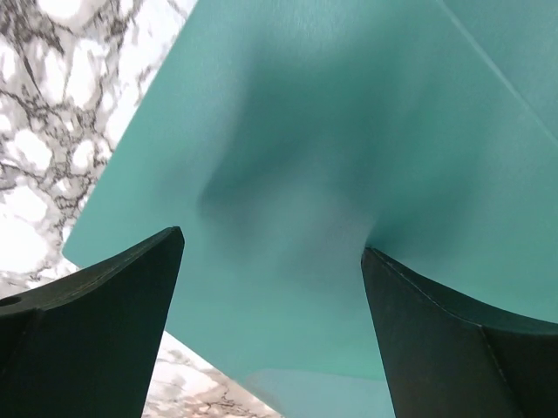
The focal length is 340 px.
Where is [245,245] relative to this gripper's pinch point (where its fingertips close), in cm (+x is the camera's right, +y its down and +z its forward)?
(-1.1, -0.3, 2.0)

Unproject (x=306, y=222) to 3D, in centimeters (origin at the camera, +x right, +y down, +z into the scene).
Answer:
(1.1, 0.4, 15.2)

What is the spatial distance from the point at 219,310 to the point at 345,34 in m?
0.162

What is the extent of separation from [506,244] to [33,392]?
152mm

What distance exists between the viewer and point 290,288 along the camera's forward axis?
0.584ft

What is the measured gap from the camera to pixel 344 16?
4.11 inches

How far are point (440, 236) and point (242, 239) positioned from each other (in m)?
0.089

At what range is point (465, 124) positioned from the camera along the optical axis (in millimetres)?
112

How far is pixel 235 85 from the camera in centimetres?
12.6

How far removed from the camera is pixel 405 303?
0.097 m

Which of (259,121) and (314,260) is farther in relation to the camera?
(314,260)

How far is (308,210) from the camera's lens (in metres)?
0.148

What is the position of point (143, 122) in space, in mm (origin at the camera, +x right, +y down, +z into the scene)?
(-59, -39, 146)

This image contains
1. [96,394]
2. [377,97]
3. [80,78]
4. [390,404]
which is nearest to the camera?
[96,394]

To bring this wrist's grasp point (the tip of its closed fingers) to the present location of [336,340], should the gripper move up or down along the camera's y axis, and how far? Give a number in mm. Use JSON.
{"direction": "down", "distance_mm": 53}

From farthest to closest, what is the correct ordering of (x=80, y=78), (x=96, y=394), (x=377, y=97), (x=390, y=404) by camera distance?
(x=390, y=404)
(x=80, y=78)
(x=377, y=97)
(x=96, y=394)

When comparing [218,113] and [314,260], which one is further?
[314,260]

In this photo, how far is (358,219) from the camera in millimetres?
143

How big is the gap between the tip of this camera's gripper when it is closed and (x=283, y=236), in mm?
15

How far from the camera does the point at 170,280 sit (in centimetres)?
14.4

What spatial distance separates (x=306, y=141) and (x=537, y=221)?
8.9 cm

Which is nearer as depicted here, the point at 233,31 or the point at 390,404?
the point at 233,31

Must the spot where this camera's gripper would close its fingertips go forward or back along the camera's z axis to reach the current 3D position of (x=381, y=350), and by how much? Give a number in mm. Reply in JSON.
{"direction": "back", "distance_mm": 28}

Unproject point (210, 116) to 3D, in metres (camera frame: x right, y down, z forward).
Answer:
(-0.028, -0.039, 0.136)

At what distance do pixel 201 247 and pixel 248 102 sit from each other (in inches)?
3.31

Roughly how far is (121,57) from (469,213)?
5.81 inches

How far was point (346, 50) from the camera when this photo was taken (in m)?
0.110
